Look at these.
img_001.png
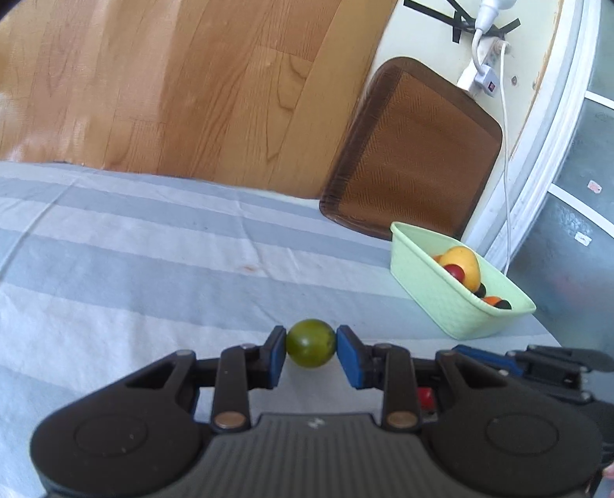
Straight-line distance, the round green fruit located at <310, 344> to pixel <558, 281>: 62.0 centimetres.
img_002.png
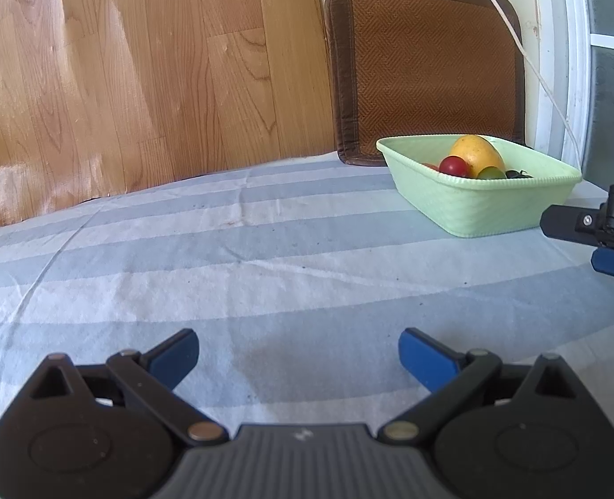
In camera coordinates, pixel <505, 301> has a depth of 17.9 centimetres.
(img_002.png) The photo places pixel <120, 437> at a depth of 5.0 centimetres.
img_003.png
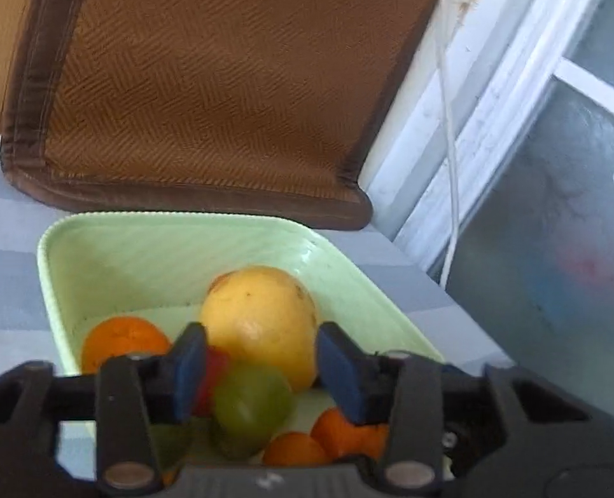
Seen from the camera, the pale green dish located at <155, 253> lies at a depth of 23.4 centimetres.
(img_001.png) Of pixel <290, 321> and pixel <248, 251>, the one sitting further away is pixel <248, 251>.
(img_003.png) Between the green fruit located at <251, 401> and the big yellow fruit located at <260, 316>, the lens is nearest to the green fruit.
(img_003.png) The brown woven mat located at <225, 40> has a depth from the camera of 35.1 centimetres.
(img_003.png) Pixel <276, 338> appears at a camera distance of 19.5 centimetres.
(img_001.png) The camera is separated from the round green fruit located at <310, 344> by 14.2 centimetres.
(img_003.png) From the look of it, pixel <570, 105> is 42.6 centimetres from the camera.
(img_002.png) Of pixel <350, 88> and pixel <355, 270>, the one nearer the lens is pixel <355, 270>.
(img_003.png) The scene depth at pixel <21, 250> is 23.7 centimetres.
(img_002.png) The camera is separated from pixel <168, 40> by 40.4 centimetres.
